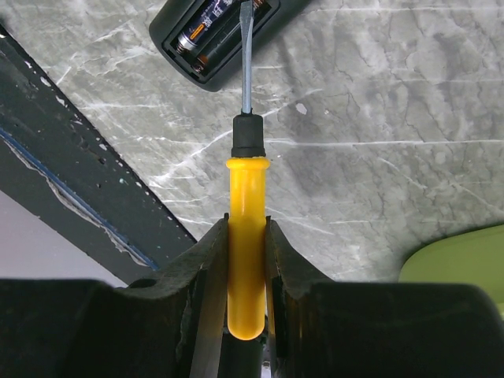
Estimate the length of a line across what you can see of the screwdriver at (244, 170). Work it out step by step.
Real size: about 1.5 cm
Edges: (230, 170), (265, 170)
Size in the image = 265 - 230 = 35 px
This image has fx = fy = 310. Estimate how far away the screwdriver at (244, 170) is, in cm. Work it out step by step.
Depth = focal length * real size / size in the image = 310 * 1.5 / 35 = 13.3 cm
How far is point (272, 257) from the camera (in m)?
0.097
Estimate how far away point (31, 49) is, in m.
0.177
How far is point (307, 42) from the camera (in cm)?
16.1
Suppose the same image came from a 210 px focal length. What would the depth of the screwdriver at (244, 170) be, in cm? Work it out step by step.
Depth = focal length * real size / size in the image = 210 * 1.5 / 35 = 9.0 cm
